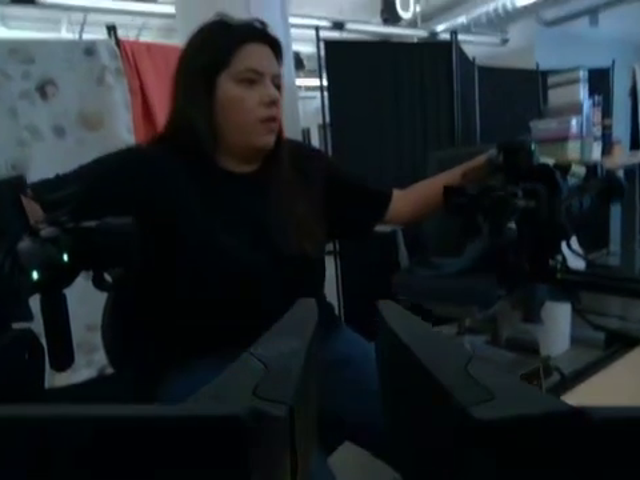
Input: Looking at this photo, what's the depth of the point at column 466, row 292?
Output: It's about 187.3 cm away.
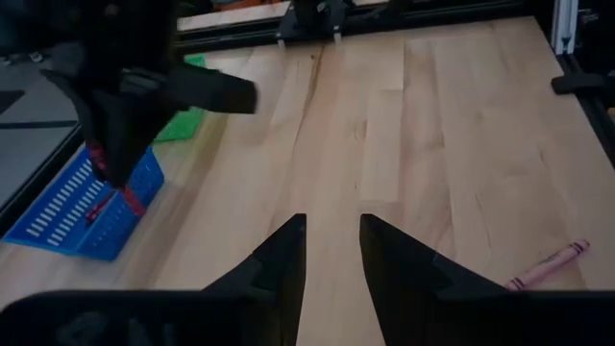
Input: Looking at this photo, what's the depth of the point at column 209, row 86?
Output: It's about 16.3 cm away.
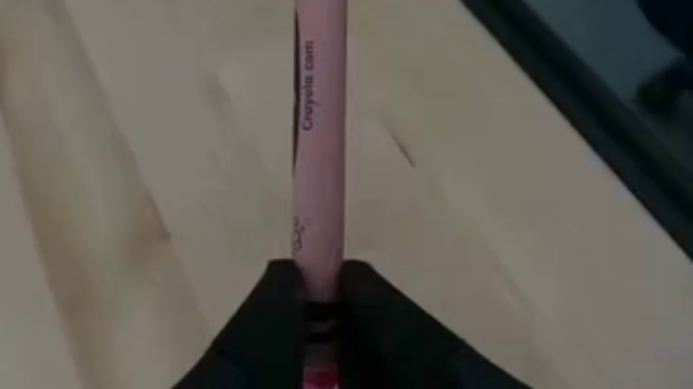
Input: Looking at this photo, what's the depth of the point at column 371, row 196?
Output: It's about 24.7 cm away.
